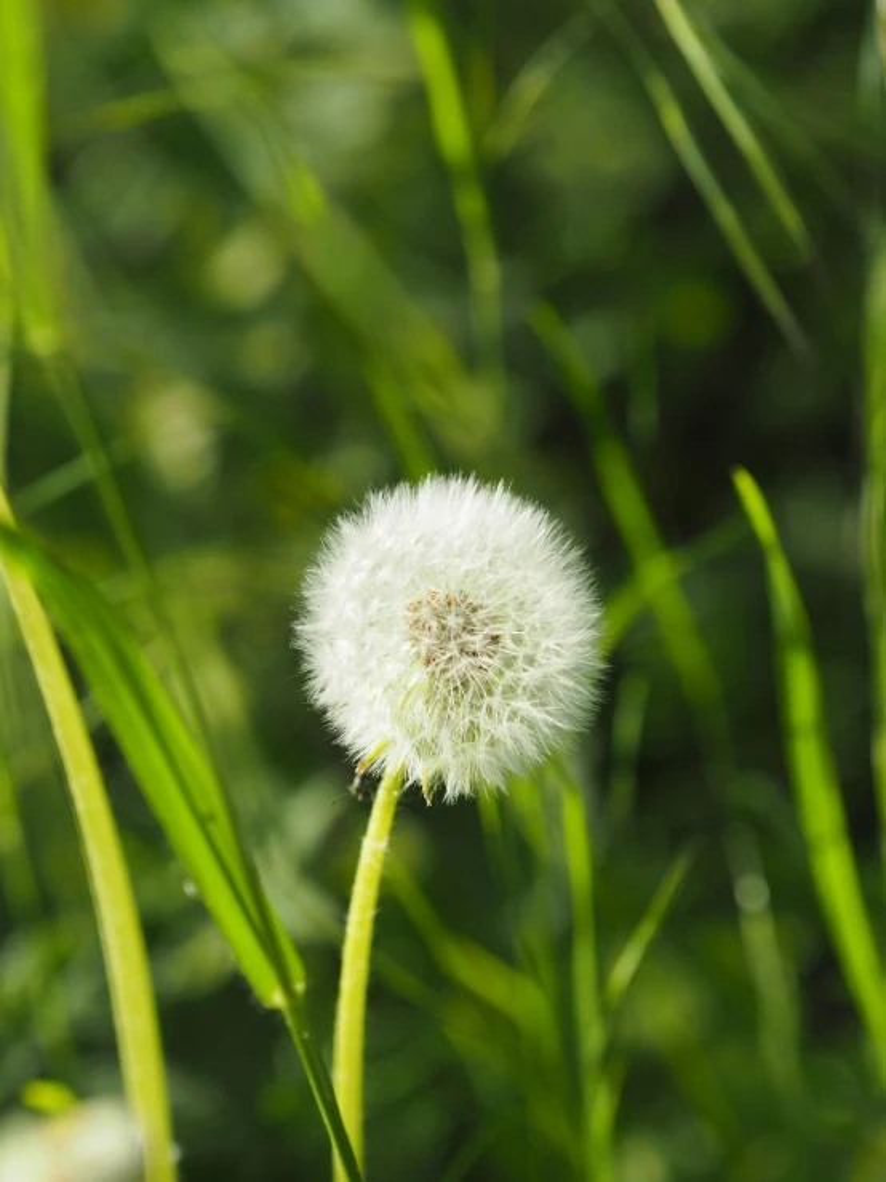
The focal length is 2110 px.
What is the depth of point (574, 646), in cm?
28.6
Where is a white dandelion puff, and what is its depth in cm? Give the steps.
Location: (450, 634)
Edge pixels: (392, 490), (501, 784)
Size in the image = √((501 - 392)² + (784 - 490)²) = 314 px
Physical size ≈ 4.3 cm
Distance = focal length · physical size / size in the image = 2110 · 4.3 / 314 = 28.9 cm
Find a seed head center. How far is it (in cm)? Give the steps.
Location: (451, 634)
Edge pixels: (411, 602), (490, 667)
Size in the image = √((490 - 411)² + (667 - 602)²) = 102 px
Physical size ≈ 1.4 cm
Distance = focal length · physical size / size in the image = 2110 · 1.4 / 102 = 29.0 cm
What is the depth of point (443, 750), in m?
0.276
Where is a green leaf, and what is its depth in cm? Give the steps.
Location: (646, 930)
Edge pixels: (606, 1005), (688, 851)
Size in the image = √((688 - 606)² + (1005 - 851)²) = 174 px
Physical size ≈ 2.9 cm
Distance = focal length · physical size / size in the image = 2110 · 2.9 / 174 = 35.2 cm
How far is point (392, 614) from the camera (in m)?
0.290
